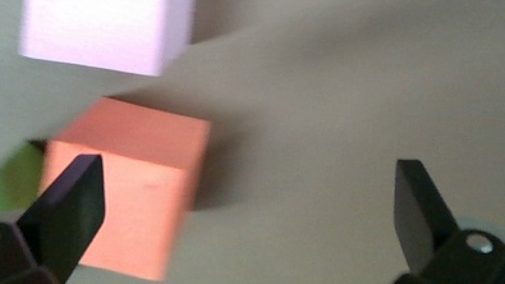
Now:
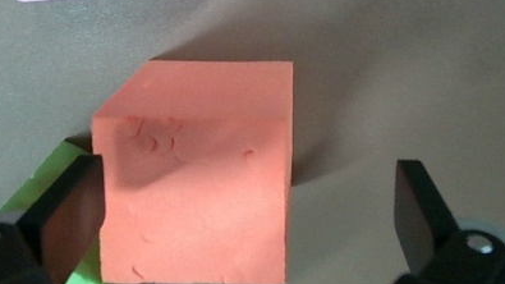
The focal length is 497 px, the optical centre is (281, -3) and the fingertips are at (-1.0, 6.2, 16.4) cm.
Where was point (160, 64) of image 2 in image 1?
[110, 102]
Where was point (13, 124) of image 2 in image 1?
out of view
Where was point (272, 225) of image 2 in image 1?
[160, 239]
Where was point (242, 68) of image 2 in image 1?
[168, 119]
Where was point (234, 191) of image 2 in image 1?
[137, 210]
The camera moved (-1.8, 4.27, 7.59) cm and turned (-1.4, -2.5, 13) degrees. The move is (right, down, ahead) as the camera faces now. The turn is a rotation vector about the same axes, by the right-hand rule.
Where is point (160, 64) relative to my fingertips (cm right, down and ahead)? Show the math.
Match in image 1: (110, 102)
Lens distortion: small
With the camera's turn undone = (110, 102) rotated by (1.4, 2.5, -13) degrees = (161, 121)
Parallax in y = 121 − 64 = 57 px
Pixels from centre = 121 − (-3) = 124 px
Depth = (focal length × move down − pixels from centre × move ahead) / parallax = (497 × 4.27 − 124 × 7.59) / 57 = (2122.19 − 941.16) / 57 = 1181.03 / 57 = 20.7 cm
Right of the camera = (x − centre x) × depth / focal length = (160 − 281) × 20.7 / 497 = -5.0 cm
Down from the camera = (y − centre y) × depth / focal length = (64 − (-3)) × 20.7 / 497 = 2.8 cm
From the fingertips = (right, down, depth) − fingertips = (-5.0, 2.8, 20.7) − (-1.0, 6.2, 16.4) = (-4.0, -3.4, 4.3) cm
Would the fingertips close on that exact spot? no
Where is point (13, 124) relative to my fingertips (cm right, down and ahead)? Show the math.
Match in image 1: out of view, so can't triangulate
Depth ≈ 22.0 cm
Right of the camera ≈ -12.0 cm
Down from the camera ≈ 5.7 cm
From the fingertips = (right, down, depth) − fingertips = (-12.0, 5.7, 22.0) − (-1.0, 6.2, 16.4) = (-11.0, -0.5, 5.6) cm
Would the fingertips close on that exact spot? no
